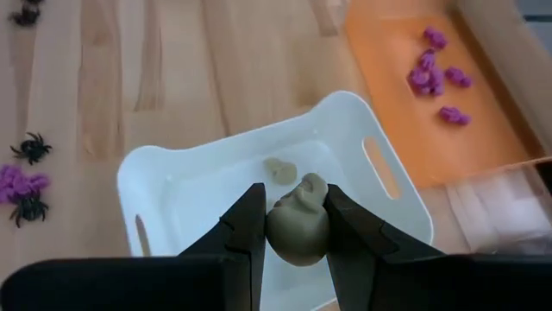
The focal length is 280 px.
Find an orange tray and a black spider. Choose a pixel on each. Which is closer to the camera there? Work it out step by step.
Orange tray: at (447, 152), depth ≈ 31.8 cm
Black spider: at (33, 150), depth ≈ 25.5 cm
Comparison: 25.5 < 31.8
Closer: black spider
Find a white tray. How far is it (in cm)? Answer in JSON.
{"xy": [181, 186], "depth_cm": 25.9}
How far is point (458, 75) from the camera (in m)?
0.352
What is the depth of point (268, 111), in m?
0.307
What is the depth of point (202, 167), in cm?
25.1
